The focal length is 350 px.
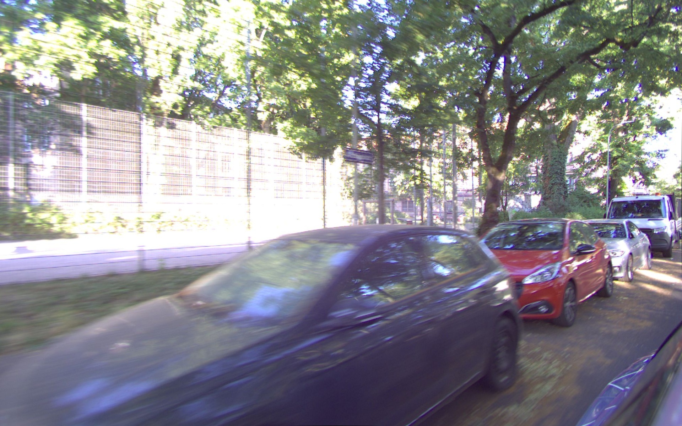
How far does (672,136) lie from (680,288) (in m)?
37.2

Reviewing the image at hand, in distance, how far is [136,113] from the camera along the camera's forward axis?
7.58m

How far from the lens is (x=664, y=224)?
12.4 meters

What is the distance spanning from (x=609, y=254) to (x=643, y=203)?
1186cm

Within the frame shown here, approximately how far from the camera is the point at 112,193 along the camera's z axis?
70.3 ft

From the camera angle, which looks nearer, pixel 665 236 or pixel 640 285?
pixel 640 285

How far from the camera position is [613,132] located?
2854cm

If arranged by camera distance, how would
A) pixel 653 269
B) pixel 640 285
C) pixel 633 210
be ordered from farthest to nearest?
pixel 633 210 > pixel 653 269 > pixel 640 285

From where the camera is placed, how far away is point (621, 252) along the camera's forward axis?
785cm

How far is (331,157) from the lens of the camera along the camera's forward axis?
8.92m

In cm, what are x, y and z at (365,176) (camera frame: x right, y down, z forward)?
(86, -94, 1046)

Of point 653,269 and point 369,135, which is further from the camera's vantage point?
point 653,269

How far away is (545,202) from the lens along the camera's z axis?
2321cm

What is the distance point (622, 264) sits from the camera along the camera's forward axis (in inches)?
307

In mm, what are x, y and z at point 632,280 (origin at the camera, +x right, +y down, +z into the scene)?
(6617, 1552, 7896)

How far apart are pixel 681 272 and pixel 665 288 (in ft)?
9.26

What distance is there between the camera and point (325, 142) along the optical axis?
8.26 m

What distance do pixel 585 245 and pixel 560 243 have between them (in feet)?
1.52

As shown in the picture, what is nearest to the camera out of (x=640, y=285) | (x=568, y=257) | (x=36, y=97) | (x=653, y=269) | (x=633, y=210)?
(x=568, y=257)

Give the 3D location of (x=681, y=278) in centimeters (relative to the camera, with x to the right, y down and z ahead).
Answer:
(790, 152, 808)

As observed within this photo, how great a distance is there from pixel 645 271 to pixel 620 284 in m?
2.45

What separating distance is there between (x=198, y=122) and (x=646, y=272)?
11.7m

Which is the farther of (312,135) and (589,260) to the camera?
(312,135)
